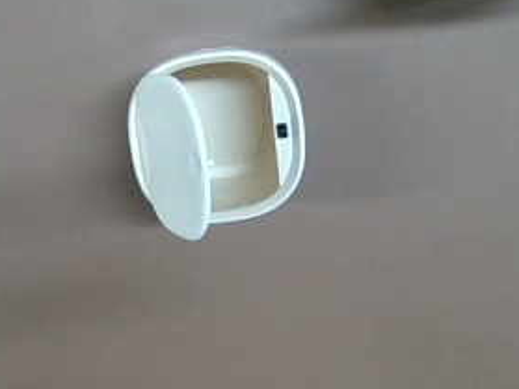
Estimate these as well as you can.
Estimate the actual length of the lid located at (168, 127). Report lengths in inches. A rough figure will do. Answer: 5
